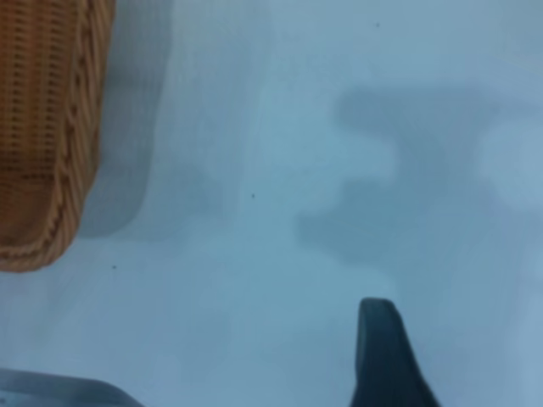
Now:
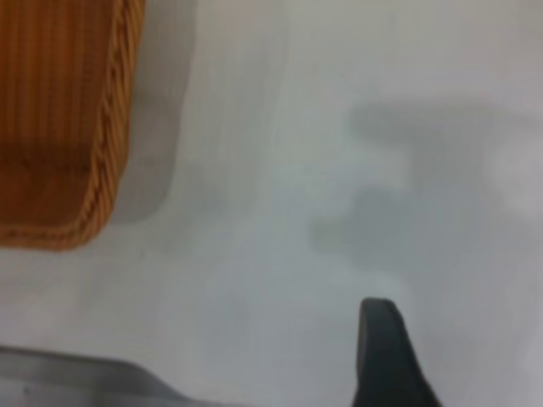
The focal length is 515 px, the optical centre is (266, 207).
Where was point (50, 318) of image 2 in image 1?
[19, 334]
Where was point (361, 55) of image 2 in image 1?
[345, 58]
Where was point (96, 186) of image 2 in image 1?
[59, 202]
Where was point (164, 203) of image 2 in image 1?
[138, 213]
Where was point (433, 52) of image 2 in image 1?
[420, 55]
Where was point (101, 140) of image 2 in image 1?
[65, 152]
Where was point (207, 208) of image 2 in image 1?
[183, 218]
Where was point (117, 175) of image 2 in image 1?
[83, 190]
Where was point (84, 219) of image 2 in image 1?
[48, 238]
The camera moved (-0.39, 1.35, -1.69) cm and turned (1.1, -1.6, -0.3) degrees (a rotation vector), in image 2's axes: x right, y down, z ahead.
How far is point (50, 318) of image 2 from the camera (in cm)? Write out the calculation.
Match in image 1: (19, 334)
Lens distortion: small
Corrected for the turn = (19, 334) rotated by (-1.1, 1.6, 0.3) degrees = (35, 342)
Disparity in y = 342 - 318 = 24 px
Pixels from centre = 342 - 207 = 135 px
Depth = (focal length * move down - pixels from centre * move ahead) / disparity = (515 * 1.35 - 135 * (-1.69)) / 24 = (695.25 - (-228.15)) / 24 = 923.4 / 24 = 38.5 cm
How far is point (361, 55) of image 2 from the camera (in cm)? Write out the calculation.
Match in image 1: (345, 58)
Lens distortion: small
Corrected for the turn = (345, 58) rotated by (-1.1, 1.6, 0.3) degrees = (360, 68)
Disparity in y = 68 - 55 = 13 px
Pixels from centre = 68 - 207 = -139 px
Depth = (focal length * move down - pixels from centre * move ahead) / disparity = (515 * 1.35 - (-139) * (-1.69)) / 13 = (695.25 - 234.91) / 13 = 460.34 / 13 = 35.4 cm
